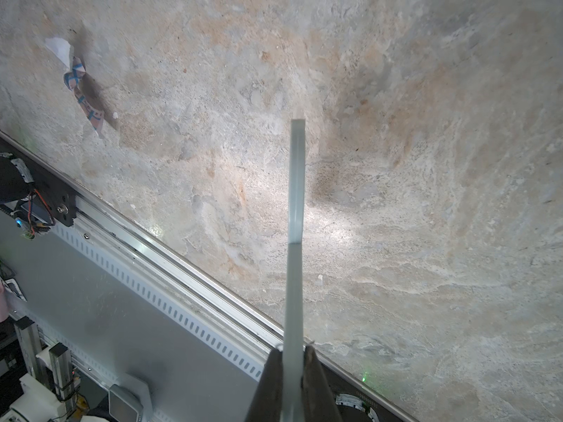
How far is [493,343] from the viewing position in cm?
22.5

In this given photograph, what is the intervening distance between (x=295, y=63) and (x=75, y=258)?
1.602 feet

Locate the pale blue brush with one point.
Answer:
(296,183)

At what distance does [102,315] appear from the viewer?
1.556ft

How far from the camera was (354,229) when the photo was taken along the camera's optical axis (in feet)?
0.785

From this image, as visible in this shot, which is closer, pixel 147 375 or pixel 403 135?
pixel 403 135

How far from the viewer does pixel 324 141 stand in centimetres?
22.2

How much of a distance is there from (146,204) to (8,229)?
0.398m

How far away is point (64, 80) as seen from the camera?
0.924ft

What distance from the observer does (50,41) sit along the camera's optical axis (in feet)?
0.841

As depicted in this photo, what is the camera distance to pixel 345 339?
288 mm

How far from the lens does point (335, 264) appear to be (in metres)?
0.259

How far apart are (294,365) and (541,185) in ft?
0.737

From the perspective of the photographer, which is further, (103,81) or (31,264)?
(31,264)

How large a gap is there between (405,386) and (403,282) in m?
0.145

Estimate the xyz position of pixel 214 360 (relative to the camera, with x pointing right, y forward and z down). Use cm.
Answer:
(-11.5, 39.4, 24.2)

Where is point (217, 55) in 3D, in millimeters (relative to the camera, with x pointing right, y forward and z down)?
(-59, 231, -134)

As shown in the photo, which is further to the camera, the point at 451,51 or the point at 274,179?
the point at 274,179
